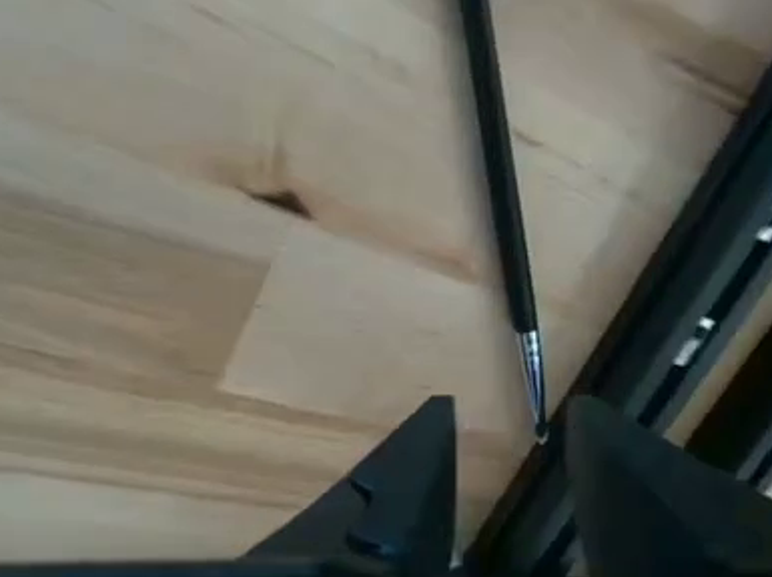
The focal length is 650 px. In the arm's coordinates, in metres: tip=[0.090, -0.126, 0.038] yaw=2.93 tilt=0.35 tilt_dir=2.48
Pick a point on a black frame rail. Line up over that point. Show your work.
Black frame rail: pixel (748, 251)
Where the gripper would land: (436, 285)
Offset right in the image ≈ 0.074 m
Offset up in the image ≈ 0.005 m
Image right, in the arm's axes = (cos(yaw), sin(yaw)) = (cos(2.93), sin(2.93)) = (-0.978, 0.210)
Image up, in the arm's axes = (-sin(yaw), cos(yaw)) = (-0.210, -0.978)
Move = offset right × image right + offset up × image up = 0.074 × (-0.978, 0.210) + 0.005 × (-0.210, -0.978) = (-0.073, 0.011) m
New position = tip + move = (0.090, -0.126) + (-0.073, 0.011) = (0.017, -0.115) m
Distance to move = √((-0.073)² + 0.011²) = 0.074 m
Already lined up (within 0.02 m)? 0.074 ≥ 0.02, so no
